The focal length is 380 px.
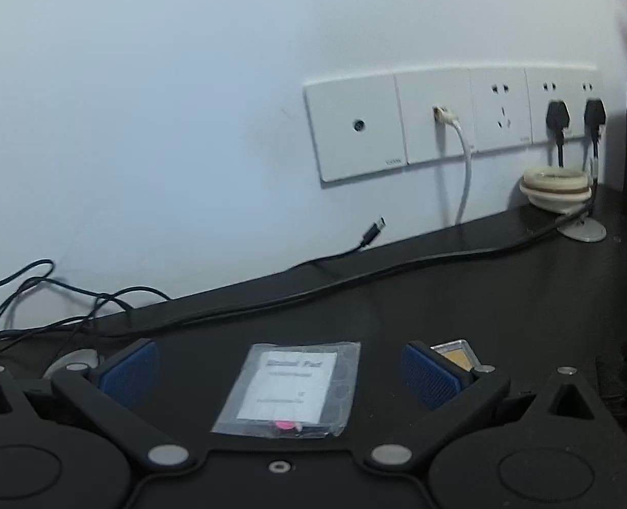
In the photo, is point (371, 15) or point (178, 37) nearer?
point (178, 37)

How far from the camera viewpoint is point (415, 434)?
0.215 feet

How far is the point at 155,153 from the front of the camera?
301 mm

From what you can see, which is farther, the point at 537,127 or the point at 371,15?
the point at 537,127

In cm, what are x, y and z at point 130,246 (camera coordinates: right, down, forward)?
(-16.8, -0.7, 32.5)

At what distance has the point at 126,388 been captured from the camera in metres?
0.10

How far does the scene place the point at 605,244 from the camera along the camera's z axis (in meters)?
0.28

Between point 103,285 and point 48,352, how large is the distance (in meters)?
0.09

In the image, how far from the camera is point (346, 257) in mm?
352

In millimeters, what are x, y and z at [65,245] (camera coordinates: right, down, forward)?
(-235, -9, 308)

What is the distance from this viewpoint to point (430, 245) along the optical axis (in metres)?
0.35

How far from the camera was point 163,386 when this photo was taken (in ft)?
0.75

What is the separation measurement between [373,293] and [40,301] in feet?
1.08

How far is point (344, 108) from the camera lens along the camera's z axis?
0.32m

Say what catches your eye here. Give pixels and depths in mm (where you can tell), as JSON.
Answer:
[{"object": "clear plastic packet", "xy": [288, 389]}, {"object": "small yellow square case", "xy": [457, 354]}, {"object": "black desk", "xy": [457, 298], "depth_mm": 266}]

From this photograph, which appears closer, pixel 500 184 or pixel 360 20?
pixel 360 20

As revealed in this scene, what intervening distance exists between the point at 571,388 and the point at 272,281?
27.7 centimetres

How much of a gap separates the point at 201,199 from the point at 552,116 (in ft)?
1.31
